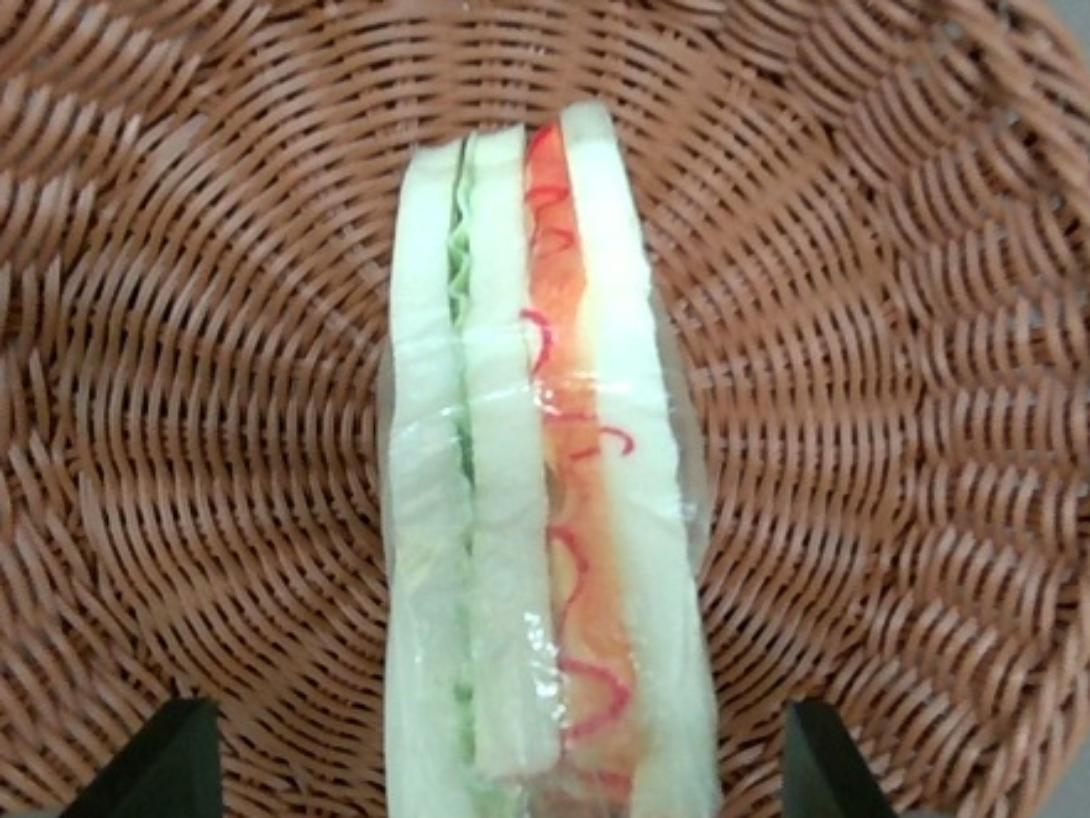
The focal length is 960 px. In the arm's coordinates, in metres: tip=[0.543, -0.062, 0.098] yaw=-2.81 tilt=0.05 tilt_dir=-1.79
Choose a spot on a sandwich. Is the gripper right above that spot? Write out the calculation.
Sandwich: pixel (537, 520)
Going straight down, the gripper lands at: (509, 717)
Offset right in the picture ≈ 0.005 m
Offset up in the picture ≈ 0.037 m
Picture right, in the arm's axes = (cos(yaw), sin(yaw)) = (cos(-2.81), sin(-2.81)) = (-0.946, -0.326)
Picture up, in the arm's axes = (-sin(yaw), cos(yaw)) = (0.326, -0.946)
Move = offset right · picture right + offset up · picture up = 0.005 · (-0.946, -0.326) + 0.037 · (0.326, -0.946) = (0.007, -0.037) m
New position = tip + move = (0.543, -0.062) + (0.007, -0.037) = (0.550, -0.099) m
Distance to move = √(0.007² + (-0.037)²) = 0.038 m
Lined up (within 0.02 m)? 0.038 ≥ 0.02, so no
